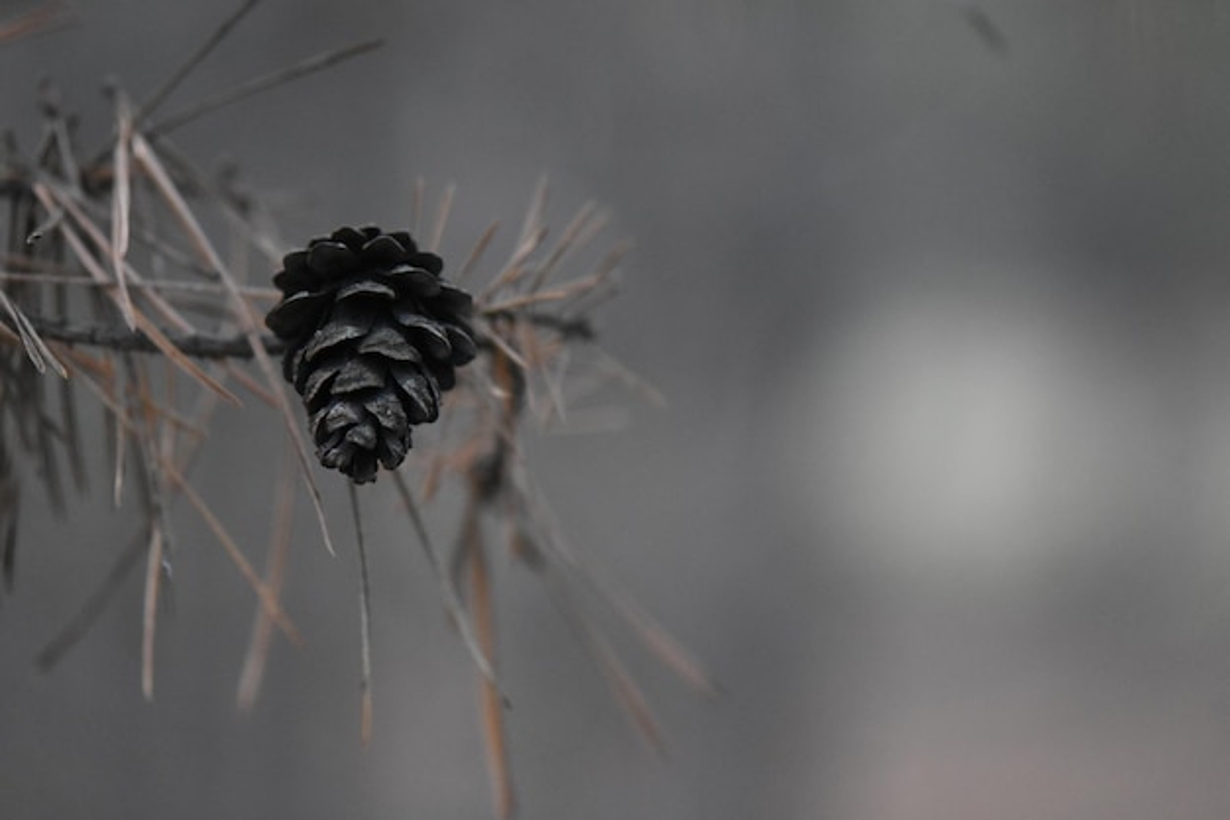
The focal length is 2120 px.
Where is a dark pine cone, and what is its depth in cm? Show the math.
Location: (368, 343)
Endpoints: (366, 229), (372, 480)
Size in the image = √((372 - 366)² + (480 - 229)²) = 251 px
Actual size ≈ 3.8 cm
Distance = focal length · actual size / size in the image = 2120 · 3.8 / 251 = 32.1 cm
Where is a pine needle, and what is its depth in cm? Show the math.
Location: (240, 315)
Endpoints: (138, 134), (335, 551)
Size in the image = √((335 - 138)² + (551 - 134)²) = 461 px
Actual size ≈ 8.2 cm
Distance = focal length · actual size / size in the image = 2120 · 8.2 / 461 = 37.7 cm
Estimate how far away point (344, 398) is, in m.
0.308
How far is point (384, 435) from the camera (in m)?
0.308
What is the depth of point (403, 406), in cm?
31.2
